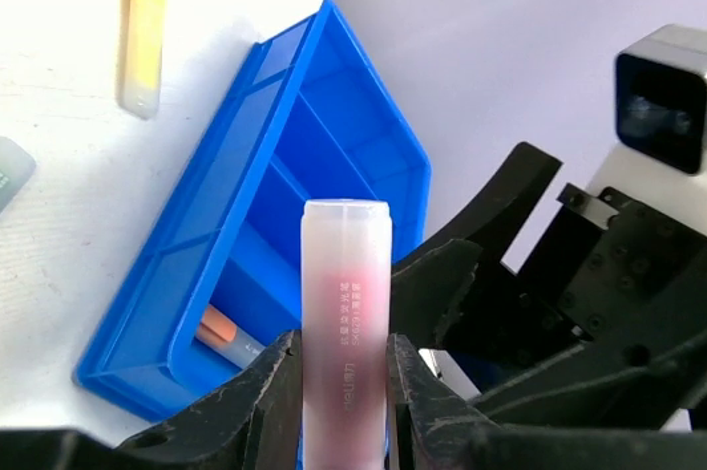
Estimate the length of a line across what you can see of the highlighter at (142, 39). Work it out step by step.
Physical size ≈ 2.2 cm
Edges: (128, 39), (162, 41)
Apparent size = √((162 − 128)² + (41 − 39)²) = 34 px
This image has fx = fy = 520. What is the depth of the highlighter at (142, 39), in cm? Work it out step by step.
Distance = focal length × physical size ÷ apparent size = 520 × 2.2 ÷ 34 = 33.6 cm
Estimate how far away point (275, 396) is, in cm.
10.2
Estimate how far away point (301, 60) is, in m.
0.365
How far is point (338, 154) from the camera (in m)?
0.443
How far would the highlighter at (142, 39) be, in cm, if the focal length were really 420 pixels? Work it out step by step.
Distance = focal length × physical size ÷ apparent size = 420 × 2.2 ÷ 34 = 27.2 cm
